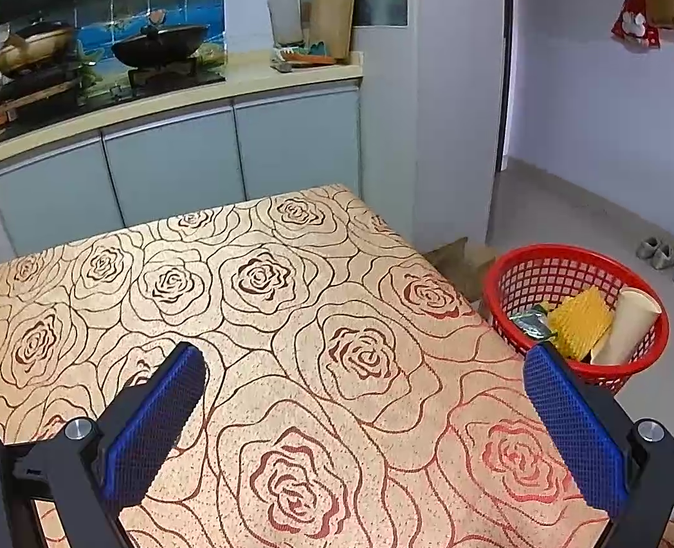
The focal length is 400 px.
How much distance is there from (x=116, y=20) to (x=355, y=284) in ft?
4.659

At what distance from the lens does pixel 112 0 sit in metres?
1.014

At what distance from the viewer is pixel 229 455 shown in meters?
0.239

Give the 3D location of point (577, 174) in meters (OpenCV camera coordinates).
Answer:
(1.373, -0.545, 1.912)

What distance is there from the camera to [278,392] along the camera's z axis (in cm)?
28.3

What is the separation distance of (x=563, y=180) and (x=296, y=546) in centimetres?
237.0

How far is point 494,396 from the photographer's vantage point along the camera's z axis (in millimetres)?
264

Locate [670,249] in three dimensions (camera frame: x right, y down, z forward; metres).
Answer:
(1.549, -0.072, 1.366)

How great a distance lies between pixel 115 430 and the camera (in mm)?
72

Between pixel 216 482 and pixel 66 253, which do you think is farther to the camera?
pixel 66 253

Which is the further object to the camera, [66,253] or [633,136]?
[633,136]

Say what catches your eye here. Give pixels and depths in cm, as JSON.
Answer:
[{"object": "rose-patterned tablecloth", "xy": [260, 325], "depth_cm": 34.2}]

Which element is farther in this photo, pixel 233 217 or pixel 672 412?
pixel 672 412

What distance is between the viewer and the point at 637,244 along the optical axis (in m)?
1.552

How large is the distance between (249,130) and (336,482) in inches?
38.25

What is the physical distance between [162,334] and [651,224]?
2.160 meters

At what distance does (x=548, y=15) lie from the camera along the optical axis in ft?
5.307

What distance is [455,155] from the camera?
3.374ft
